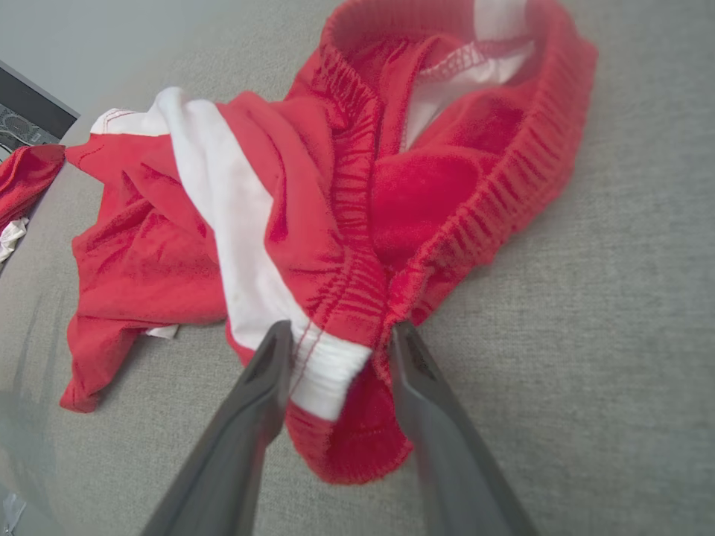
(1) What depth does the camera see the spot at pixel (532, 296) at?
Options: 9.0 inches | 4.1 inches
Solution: 4.1 inches
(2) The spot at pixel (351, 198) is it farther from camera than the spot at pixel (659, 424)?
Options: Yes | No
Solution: Yes
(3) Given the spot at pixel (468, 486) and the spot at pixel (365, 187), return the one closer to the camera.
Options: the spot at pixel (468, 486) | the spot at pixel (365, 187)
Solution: the spot at pixel (468, 486)
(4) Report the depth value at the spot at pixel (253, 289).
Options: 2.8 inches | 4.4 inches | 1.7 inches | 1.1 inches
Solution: 4.4 inches
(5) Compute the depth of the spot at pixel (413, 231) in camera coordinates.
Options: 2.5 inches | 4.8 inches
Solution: 4.8 inches
